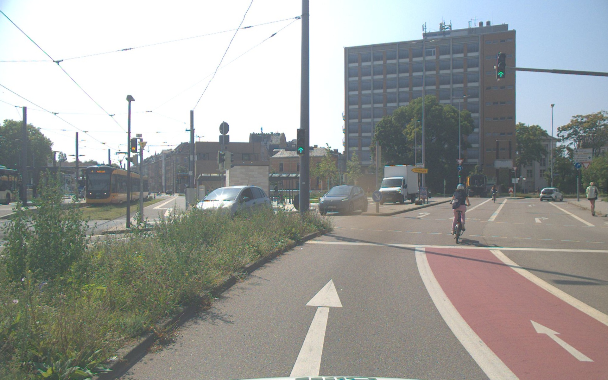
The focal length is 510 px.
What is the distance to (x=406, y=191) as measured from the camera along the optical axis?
44411 mm

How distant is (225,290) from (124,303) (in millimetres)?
1895

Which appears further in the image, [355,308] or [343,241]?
[343,241]

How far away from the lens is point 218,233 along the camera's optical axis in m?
9.47

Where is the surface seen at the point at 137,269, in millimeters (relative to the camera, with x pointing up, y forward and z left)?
(-1022, 6601, 2216)

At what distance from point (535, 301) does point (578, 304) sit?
552 millimetres

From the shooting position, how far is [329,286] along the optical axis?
786 centimetres

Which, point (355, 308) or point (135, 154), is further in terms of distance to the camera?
point (135, 154)

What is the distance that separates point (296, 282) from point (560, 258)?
6907 millimetres

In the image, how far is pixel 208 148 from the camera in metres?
71.7

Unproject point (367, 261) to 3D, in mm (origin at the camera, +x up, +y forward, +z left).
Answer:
(-1486, 10733, -1225)

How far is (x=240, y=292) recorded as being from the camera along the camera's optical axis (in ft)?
23.9

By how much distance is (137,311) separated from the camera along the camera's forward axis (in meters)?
5.40

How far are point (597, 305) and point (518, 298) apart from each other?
3.25 ft

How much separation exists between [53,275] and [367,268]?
5.39 metres

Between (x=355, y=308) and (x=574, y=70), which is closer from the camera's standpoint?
(x=355, y=308)

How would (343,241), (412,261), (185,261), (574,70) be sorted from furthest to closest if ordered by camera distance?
(574,70), (343,241), (412,261), (185,261)

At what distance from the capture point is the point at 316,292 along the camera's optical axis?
736cm

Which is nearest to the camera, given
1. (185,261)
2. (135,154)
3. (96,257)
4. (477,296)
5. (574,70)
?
(185,261)

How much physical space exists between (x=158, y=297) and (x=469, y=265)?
680 centimetres

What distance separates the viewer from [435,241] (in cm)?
1458

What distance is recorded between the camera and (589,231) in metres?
18.5

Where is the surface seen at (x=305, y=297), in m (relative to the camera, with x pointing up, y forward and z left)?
(-1.44, 7.03, 0.05)
